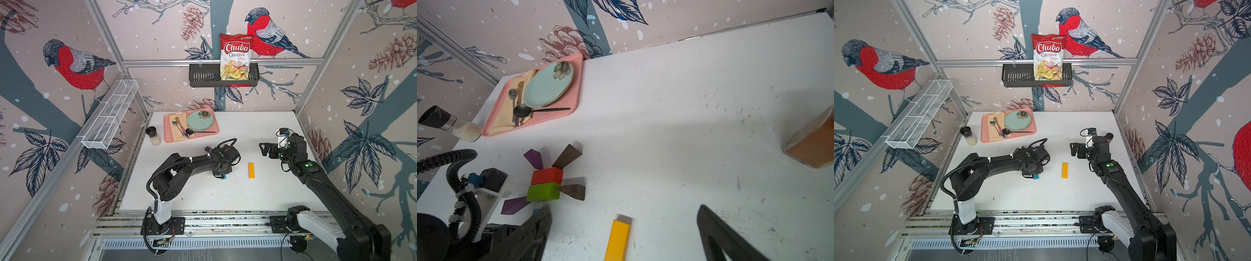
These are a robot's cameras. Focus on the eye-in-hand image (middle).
side-to-side offset of the pinwheel located at <546, 183> from fingertips
I need it in m. -> Roughly 0.167 m to the left for the pinwheel located at <546, 183>.
How far in front of the tool tip does the pinwheel located at <546, 183> sit along the approach axis, ignoring sideways offset? I need it in m. -> 0.165 m forward.
